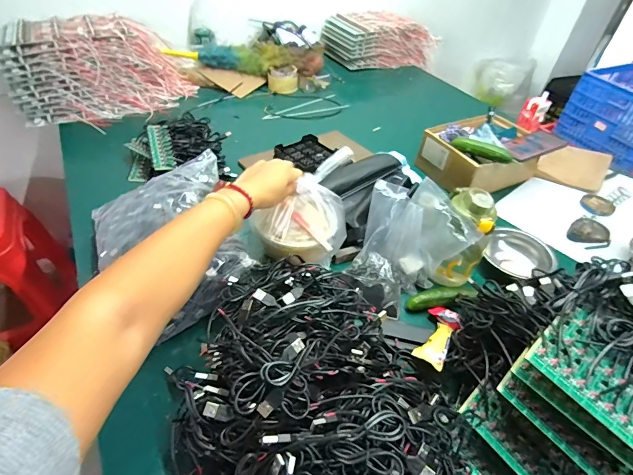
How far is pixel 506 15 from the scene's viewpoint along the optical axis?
185.3 cm

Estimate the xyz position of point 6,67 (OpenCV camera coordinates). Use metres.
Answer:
(-0.718, -0.393, 0.829)

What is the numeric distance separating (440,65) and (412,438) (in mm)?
2052

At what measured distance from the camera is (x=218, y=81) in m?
1.124

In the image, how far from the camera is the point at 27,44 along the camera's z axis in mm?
846

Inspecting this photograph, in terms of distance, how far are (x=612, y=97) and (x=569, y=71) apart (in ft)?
2.230

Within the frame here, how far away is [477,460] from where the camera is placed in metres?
0.423

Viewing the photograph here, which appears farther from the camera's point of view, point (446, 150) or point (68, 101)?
point (68, 101)

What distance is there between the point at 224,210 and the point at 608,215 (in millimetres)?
831

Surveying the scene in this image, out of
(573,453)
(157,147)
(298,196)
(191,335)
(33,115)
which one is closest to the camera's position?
(573,453)

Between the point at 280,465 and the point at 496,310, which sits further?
the point at 496,310

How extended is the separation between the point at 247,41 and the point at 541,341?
4.077 ft

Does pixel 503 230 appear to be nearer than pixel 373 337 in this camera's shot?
No

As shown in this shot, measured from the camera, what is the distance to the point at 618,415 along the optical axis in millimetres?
329

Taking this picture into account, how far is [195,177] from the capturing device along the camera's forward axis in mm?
656

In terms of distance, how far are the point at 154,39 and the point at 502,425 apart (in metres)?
1.238

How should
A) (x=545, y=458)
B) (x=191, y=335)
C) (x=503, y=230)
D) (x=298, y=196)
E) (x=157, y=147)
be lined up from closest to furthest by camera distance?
(x=545, y=458), (x=191, y=335), (x=298, y=196), (x=503, y=230), (x=157, y=147)

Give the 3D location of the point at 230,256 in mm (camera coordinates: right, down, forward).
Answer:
(-121, 26, 506)

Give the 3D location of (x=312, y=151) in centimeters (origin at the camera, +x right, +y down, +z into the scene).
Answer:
(-1.0, -20.4, 85.3)

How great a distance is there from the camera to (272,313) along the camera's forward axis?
0.442 m

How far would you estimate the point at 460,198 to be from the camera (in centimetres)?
55.6

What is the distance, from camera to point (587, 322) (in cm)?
39.4

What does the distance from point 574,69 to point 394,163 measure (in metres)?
2.011
